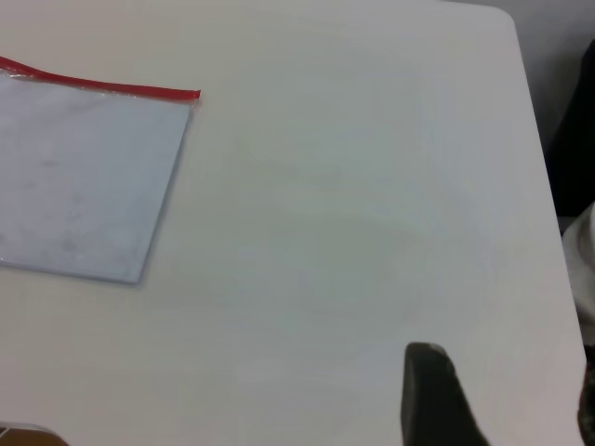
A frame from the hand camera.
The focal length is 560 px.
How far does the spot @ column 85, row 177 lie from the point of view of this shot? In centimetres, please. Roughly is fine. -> 55
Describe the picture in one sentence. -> A flat grey item with a red strip along its top edge lies on a pale tabletop, with dark gripper fingers at the lower right.
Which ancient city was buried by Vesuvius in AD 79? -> Pompeii
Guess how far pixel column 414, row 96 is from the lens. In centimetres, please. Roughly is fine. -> 65
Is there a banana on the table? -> No, there isn't.
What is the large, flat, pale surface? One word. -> Table
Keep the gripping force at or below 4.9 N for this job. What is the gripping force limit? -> 4.9 N
